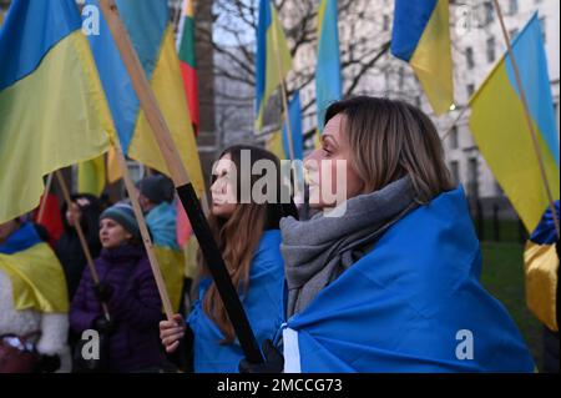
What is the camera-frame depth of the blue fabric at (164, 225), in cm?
537.1
